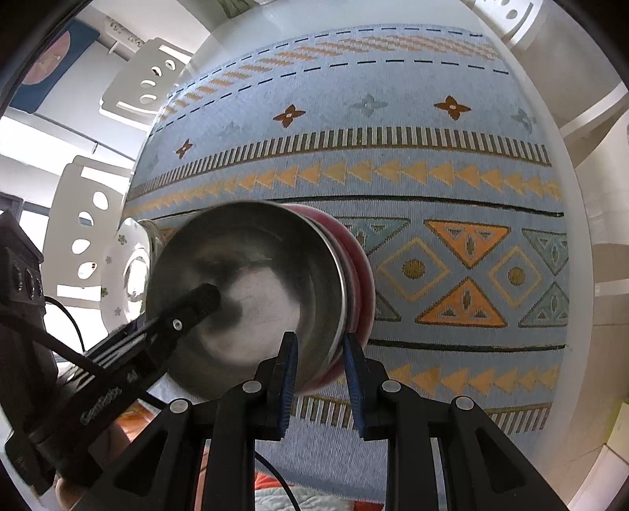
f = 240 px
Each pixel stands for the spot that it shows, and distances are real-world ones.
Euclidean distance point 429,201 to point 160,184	40.2cm.
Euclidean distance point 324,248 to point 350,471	21.9cm.
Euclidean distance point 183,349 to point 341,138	24.1cm.
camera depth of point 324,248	12.6cm.
